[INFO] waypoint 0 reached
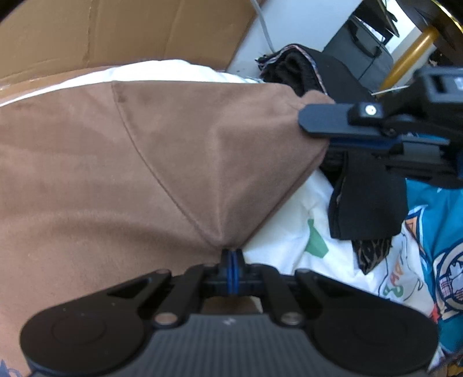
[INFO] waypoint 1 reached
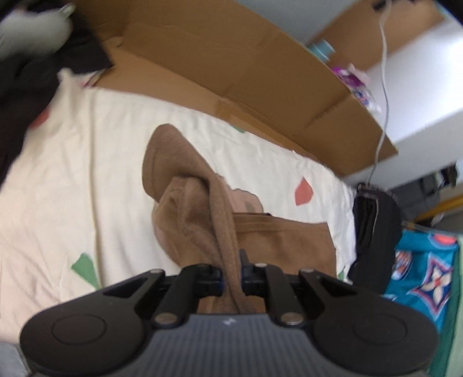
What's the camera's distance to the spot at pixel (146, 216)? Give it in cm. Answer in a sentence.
From where the picture was taken, the spot at pixel (146, 216) is about 29.8cm away.
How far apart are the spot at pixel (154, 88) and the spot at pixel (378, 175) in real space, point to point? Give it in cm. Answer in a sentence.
A string stretched from the spot at pixel (154, 88) to the spot at pixel (378, 175) would measure 67.9cm.
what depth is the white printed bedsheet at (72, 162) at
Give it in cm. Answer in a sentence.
The photo places the white printed bedsheet at (72, 162) at a depth of 25.0cm.
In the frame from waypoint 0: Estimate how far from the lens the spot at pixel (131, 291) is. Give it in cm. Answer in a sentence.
The spot at pixel (131, 291) has a depth from the camera of 7.5cm.
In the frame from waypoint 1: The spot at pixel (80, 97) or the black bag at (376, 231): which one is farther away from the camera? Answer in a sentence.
Comparing the spot at pixel (80, 97) with the black bag at (376, 231), the object at greater depth is the black bag at (376, 231).
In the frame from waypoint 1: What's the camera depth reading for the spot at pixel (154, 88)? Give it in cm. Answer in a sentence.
From where the picture was taken, the spot at pixel (154, 88) is about 38.7cm away.
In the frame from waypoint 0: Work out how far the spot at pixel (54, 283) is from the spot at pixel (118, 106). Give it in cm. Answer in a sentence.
The actual distance between the spot at pixel (54, 283) and the spot at pixel (118, 106) is close to 16.0cm.
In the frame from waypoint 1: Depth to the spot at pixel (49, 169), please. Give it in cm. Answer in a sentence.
From the lens, the spot at pixel (49, 169) is about 22.6cm away.
